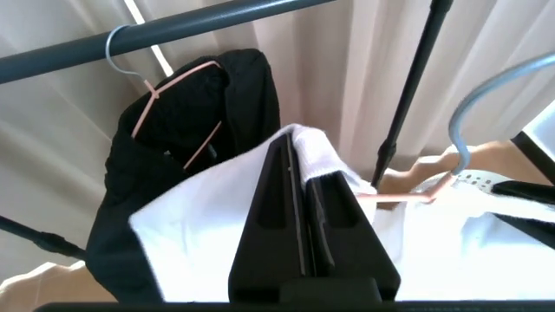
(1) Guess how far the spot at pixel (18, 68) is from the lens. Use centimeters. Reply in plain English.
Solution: The depth is 29.1cm.
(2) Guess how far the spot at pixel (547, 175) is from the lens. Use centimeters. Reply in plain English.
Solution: The depth is 125.4cm.
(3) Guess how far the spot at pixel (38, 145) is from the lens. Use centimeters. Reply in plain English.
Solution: The depth is 62.5cm.
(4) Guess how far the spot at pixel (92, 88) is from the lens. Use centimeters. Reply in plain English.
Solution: The depth is 54.5cm.
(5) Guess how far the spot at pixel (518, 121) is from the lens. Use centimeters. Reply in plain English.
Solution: The depth is 126.3cm.
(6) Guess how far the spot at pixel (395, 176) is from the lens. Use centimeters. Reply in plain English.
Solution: The depth is 139.9cm.
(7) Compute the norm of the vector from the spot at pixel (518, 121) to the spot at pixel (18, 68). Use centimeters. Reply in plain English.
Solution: 168.3cm or so.
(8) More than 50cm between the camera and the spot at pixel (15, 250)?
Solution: yes
